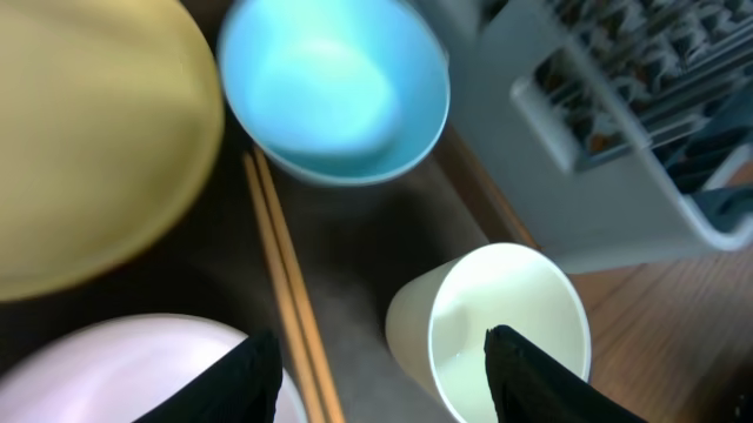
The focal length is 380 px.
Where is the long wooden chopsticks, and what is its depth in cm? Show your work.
Location: (280, 259)
Edge pixels: (275, 291), (304, 283)
Span in pixels = sqrt((304 - 275)^2 + (291 - 283)^2) = 30 px
Real span: about 1.6 cm
Distance = focal length * real span / span in pixels = 380 * 1.6 / 30 = 20.3 cm
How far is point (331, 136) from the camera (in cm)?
23.6
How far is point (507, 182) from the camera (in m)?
0.26
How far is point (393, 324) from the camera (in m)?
0.20
